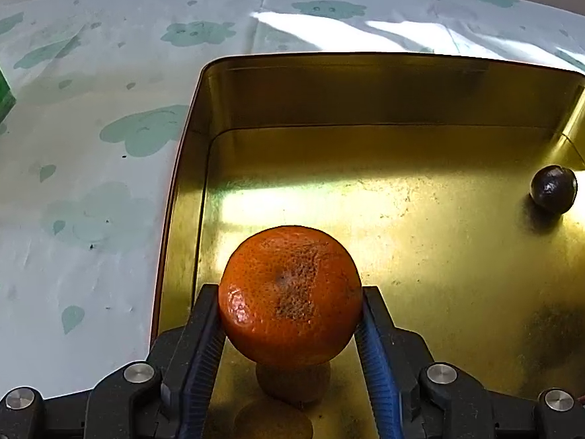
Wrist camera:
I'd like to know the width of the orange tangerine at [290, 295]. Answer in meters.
0.038 m

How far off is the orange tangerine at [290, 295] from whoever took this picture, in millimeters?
100 mm

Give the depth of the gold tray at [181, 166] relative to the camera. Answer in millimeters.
150 mm

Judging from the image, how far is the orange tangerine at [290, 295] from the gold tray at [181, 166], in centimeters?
7.3 cm

